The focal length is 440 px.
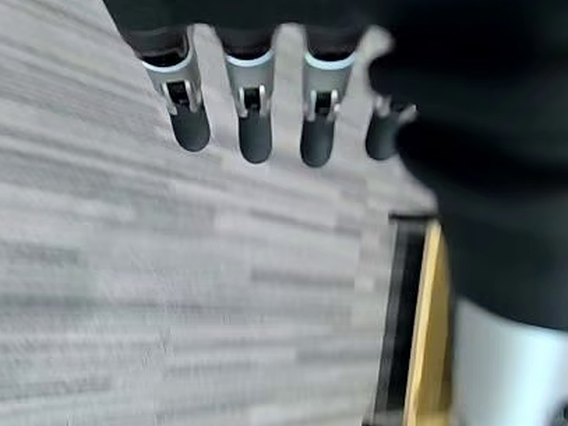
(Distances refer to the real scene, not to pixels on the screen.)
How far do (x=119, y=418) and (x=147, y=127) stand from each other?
1.426 feet

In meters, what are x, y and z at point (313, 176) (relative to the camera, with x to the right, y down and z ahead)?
(0.061, -0.072, 0.876)

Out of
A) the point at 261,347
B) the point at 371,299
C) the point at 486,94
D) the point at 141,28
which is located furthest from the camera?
the point at 371,299

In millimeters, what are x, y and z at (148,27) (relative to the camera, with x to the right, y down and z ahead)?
(-27, -37, 91)

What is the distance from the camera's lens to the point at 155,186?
0.682 meters

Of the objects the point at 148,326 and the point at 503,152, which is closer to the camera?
the point at 503,152

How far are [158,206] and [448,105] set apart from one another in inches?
26.28

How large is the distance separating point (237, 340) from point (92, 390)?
23.9cm

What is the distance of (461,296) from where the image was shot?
6.5cm

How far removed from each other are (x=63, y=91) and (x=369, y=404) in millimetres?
894

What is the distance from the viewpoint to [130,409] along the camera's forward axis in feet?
2.209

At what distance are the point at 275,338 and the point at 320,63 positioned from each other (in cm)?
76.6

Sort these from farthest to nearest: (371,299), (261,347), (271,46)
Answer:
1. (371,299)
2. (261,347)
3. (271,46)

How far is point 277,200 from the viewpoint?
822mm

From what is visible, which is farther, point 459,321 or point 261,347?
point 261,347

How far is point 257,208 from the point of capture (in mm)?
796

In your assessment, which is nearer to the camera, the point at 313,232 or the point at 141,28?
the point at 141,28

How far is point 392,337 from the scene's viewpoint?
3.480ft

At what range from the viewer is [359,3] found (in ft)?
0.199

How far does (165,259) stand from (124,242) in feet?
0.222

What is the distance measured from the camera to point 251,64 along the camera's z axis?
14.1 cm

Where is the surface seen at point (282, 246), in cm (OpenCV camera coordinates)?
(-0.1, 6.6, 83.7)

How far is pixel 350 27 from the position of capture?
7.7 centimetres
